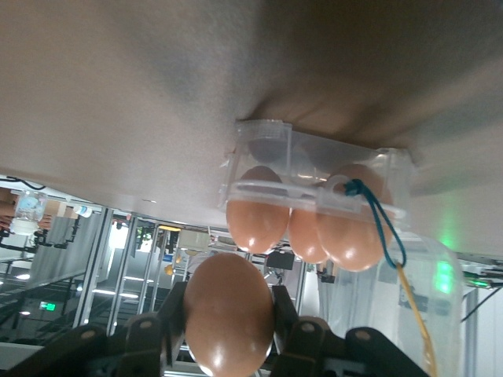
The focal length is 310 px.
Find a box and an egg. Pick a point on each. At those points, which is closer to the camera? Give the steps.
Box: pixel (264, 133), depth ≈ 14.6 cm
Egg: pixel (229, 329), depth ≈ 12.5 cm
Comparison: 12.5 < 14.6
Closer to the camera: egg
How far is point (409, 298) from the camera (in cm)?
18.0
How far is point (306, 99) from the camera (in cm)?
11.9
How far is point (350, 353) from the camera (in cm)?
10.2
